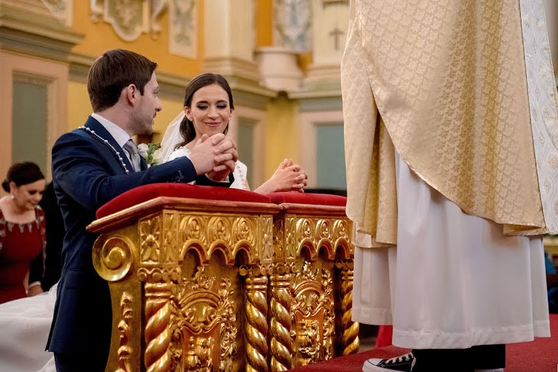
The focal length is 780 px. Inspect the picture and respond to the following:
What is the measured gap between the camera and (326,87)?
10412 mm

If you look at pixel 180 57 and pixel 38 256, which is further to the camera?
pixel 180 57

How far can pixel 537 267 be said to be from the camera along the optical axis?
2512 millimetres

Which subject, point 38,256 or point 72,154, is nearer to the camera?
point 72,154

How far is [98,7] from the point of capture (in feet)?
28.3

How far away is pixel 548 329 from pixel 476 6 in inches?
41.5

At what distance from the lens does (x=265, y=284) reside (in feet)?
8.53

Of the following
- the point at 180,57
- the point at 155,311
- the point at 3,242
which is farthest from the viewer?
the point at 180,57

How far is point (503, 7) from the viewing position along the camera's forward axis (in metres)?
2.47

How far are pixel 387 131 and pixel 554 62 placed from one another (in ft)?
24.2

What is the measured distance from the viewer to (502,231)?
7.97 ft

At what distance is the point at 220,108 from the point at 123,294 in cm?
163

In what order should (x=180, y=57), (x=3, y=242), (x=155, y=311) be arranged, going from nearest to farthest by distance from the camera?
(x=155, y=311)
(x=3, y=242)
(x=180, y=57)

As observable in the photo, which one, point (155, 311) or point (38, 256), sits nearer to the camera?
point (155, 311)

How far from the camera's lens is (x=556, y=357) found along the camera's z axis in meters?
2.96

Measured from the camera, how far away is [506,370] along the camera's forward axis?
266 cm

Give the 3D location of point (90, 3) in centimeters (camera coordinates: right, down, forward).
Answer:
(-206, -200, 856)

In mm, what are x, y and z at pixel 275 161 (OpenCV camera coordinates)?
(-52, -343, 10988)

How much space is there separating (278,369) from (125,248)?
738 mm

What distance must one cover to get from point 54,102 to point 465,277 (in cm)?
566

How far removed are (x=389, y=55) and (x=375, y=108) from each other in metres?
0.18

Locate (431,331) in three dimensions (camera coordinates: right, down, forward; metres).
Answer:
(0.45, 0.43, 2.28)

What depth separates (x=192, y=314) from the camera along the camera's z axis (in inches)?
93.1
